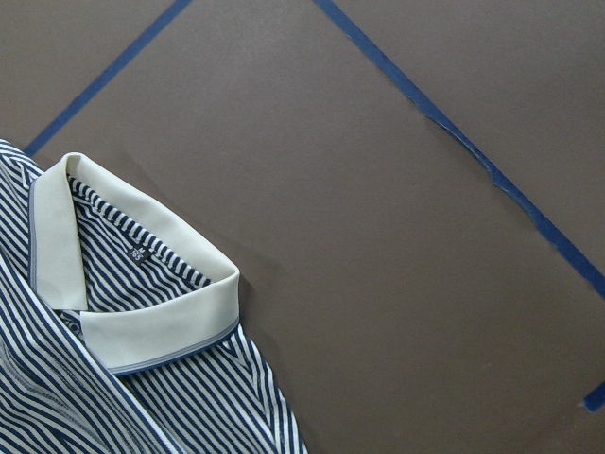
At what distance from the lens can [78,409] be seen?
0.316 m

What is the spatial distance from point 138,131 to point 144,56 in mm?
61

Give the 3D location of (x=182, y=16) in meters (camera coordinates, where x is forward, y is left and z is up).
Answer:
(0.342, 0.094, 0.163)

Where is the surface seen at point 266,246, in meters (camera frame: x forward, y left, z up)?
(0.318, 0.027, -0.015)

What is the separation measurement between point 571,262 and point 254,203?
0.217 meters

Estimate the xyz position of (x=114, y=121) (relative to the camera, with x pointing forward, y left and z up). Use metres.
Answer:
(0.343, 0.148, 0.082)

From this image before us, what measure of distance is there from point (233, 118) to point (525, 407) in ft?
0.923

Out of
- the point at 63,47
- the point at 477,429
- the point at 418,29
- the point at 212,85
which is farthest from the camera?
the point at 63,47

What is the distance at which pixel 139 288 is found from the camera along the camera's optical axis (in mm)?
325

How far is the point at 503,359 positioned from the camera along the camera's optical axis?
0.285 meters

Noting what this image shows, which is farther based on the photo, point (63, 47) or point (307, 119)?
point (63, 47)

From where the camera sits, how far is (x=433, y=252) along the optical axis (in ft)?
0.978

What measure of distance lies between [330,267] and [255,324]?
0.224 ft

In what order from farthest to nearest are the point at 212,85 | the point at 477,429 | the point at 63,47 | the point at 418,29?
the point at 63,47 > the point at 212,85 > the point at 418,29 > the point at 477,429

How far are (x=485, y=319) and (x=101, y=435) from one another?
11.05 inches

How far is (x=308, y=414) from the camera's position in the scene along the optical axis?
0.303 m

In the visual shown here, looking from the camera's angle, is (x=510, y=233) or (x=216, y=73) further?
(x=216, y=73)

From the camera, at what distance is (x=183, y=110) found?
1.099 ft

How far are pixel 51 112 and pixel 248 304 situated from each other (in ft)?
0.734

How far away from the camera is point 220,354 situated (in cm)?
31.1

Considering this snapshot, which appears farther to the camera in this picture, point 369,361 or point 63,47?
point 63,47

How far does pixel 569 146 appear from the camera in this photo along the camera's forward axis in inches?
11.40

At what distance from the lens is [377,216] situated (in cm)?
30.6
